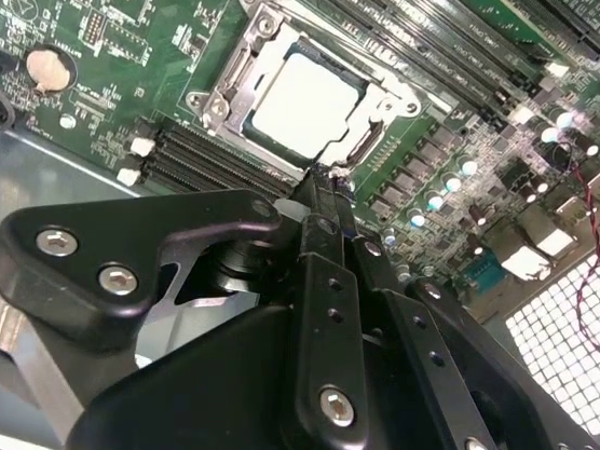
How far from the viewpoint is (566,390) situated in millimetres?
206

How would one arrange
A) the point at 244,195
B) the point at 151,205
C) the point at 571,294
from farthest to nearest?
the point at 571,294 > the point at 244,195 > the point at 151,205

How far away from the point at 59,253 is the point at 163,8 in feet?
0.526

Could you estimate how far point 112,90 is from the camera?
0.211 metres

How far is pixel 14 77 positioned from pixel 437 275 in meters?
0.266

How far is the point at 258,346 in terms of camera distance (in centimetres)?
7.6

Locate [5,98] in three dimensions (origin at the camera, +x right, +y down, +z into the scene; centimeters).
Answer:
(-13.9, -6.0, 19.6)

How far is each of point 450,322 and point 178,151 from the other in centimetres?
17.0

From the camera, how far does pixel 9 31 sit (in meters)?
0.195

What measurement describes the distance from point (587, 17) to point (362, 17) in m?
0.103

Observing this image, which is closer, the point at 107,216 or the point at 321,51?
the point at 107,216

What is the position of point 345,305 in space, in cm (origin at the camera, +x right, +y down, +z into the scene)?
(0.9, 1.6, 8.7)

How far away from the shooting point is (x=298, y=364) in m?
0.068

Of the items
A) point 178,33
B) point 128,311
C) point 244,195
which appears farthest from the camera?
point 178,33

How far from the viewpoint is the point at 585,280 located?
8.54 inches

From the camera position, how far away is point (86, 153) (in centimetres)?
23.1

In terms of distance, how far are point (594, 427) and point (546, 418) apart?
0.457 feet

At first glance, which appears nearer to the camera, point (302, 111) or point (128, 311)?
point (128, 311)

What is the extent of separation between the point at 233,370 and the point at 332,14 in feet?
0.557

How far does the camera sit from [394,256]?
27.2 cm

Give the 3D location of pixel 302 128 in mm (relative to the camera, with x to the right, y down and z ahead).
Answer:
(1, -48, 214)

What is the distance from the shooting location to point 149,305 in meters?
0.069
